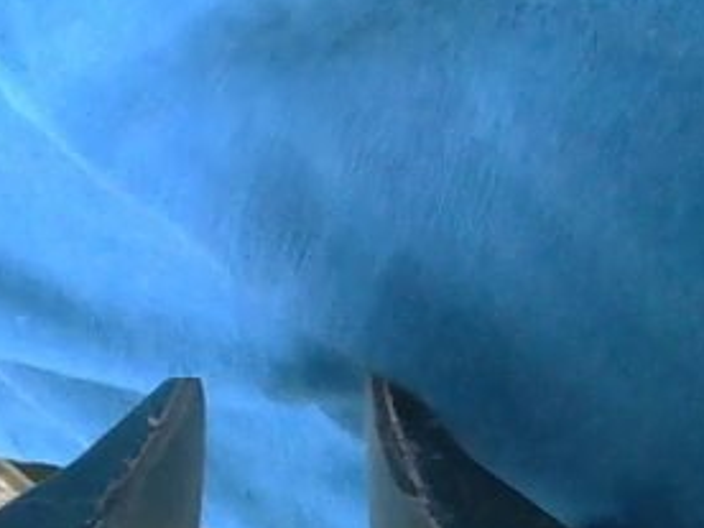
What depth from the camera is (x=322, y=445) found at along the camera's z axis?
0.160 m

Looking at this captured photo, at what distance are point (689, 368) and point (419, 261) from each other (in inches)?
1.25

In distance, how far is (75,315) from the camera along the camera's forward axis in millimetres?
176

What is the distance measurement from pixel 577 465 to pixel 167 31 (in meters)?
0.074

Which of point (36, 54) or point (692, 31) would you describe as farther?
point (36, 54)

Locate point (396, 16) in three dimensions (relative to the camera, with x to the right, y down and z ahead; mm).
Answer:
(4, -24, 99)

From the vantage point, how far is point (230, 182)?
0.125 metres

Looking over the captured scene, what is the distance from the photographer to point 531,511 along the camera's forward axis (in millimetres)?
93

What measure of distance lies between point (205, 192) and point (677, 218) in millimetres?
59

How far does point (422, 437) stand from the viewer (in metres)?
0.115

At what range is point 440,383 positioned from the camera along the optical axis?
13.1cm

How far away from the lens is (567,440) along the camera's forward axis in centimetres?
12.7

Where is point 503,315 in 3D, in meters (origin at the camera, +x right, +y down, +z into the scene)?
(0.017, 0.006, 0.116)

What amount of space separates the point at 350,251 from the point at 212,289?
0.035 meters

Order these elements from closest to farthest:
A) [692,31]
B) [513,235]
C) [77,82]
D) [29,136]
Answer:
[692,31]
[513,235]
[77,82]
[29,136]

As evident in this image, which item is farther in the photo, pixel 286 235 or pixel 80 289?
pixel 80 289

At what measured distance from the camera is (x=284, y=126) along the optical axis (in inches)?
4.55
